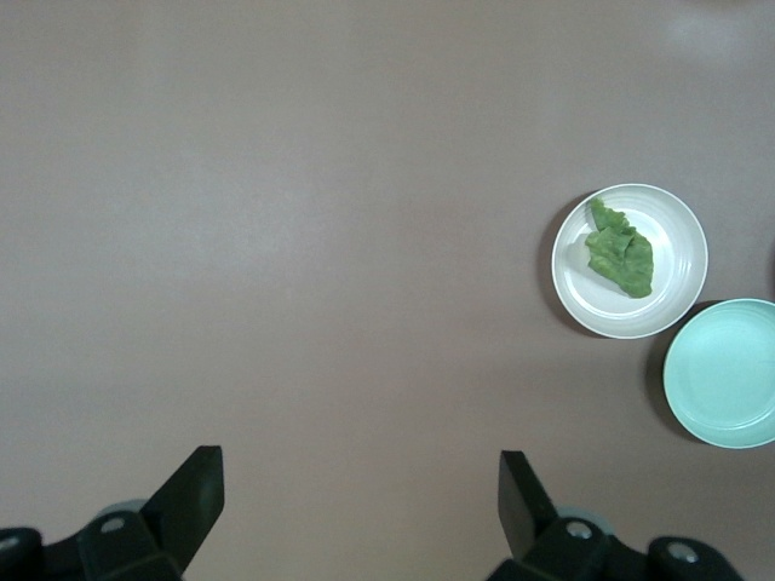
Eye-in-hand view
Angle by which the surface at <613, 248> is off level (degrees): 9
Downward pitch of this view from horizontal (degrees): 86
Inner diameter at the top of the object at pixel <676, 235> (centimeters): 18
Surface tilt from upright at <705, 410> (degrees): 85
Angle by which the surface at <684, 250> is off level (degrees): 20
